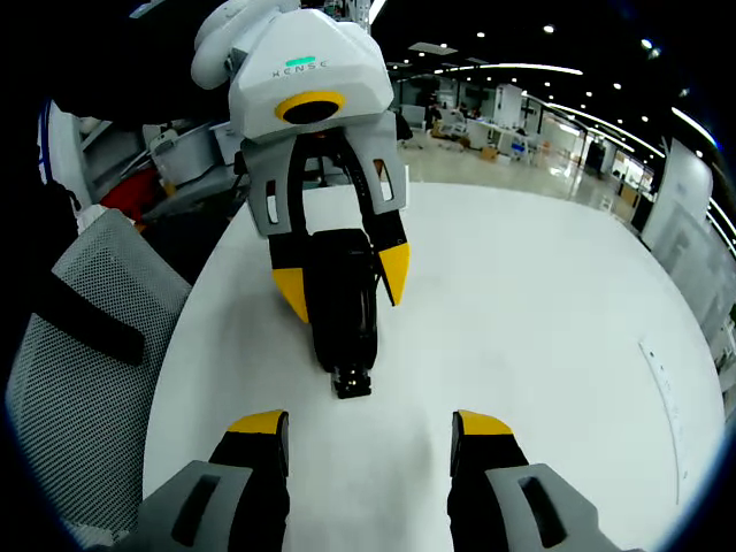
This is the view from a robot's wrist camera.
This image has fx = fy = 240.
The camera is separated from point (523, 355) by 0.185 metres.
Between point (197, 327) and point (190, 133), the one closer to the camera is point (197, 327).
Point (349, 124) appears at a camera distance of 0.121 metres.
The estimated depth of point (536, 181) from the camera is 2.844 metres.
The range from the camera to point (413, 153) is 3.217 metres.
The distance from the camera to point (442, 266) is 0.266 metres.
